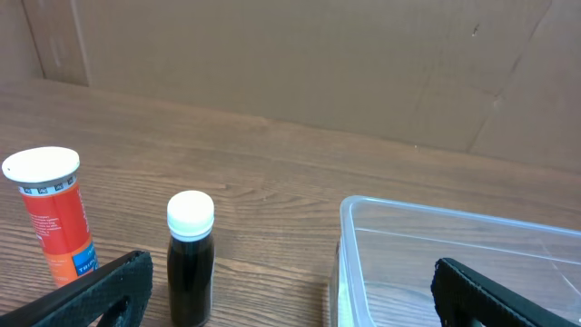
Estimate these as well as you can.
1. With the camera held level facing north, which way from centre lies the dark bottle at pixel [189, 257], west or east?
West
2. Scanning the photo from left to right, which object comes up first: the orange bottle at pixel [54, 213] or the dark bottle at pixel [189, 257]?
The orange bottle
